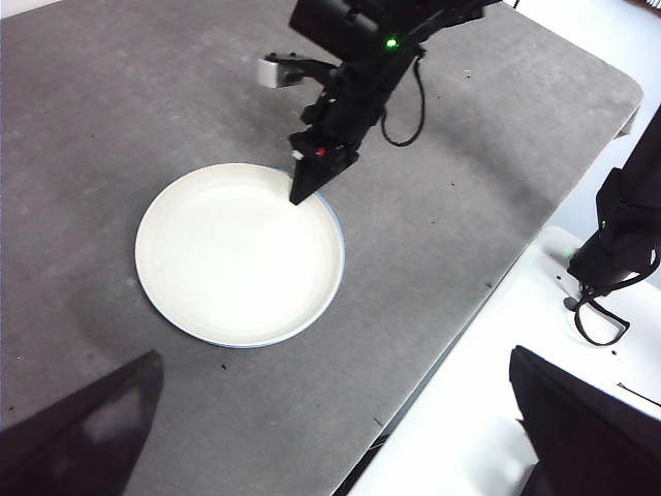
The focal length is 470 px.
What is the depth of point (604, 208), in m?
0.513
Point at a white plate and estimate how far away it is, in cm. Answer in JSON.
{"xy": [240, 266], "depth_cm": 51.5}
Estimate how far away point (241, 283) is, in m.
0.503
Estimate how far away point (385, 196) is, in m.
0.618
